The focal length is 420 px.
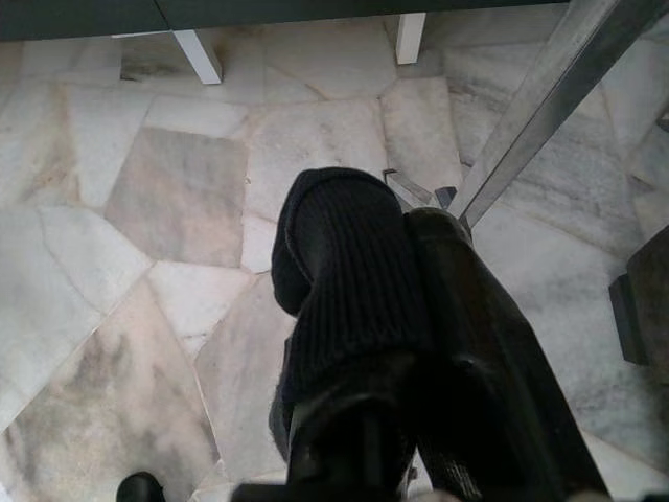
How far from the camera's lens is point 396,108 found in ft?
2.659

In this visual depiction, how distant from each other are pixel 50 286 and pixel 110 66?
0.469 m

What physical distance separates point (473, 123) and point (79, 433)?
34.20 inches

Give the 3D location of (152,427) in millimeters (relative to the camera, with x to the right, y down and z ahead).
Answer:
(-298, 292, 687)

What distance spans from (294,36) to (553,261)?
0.664 m

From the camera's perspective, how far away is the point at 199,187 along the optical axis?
2.606 feet

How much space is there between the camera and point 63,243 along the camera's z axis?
0.786m

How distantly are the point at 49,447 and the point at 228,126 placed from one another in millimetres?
633

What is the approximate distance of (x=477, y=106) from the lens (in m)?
0.802

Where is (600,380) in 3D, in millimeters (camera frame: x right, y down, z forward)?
(423, 211, 673)

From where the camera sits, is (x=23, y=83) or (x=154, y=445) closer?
(x=154, y=445)

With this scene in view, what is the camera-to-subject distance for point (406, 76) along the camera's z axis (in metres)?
0.827

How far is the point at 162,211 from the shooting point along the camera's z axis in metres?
0.787

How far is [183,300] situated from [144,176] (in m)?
0.260

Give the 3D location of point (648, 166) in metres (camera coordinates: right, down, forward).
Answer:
(0.560, -0.144, 0.754)

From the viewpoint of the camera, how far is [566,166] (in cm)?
76.3

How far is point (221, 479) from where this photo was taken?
2.167 ft

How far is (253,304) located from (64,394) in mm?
350

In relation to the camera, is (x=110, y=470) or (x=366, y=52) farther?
(x=366, y=52)

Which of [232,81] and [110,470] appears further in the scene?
[232,81]

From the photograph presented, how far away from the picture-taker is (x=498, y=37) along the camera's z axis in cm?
84.0
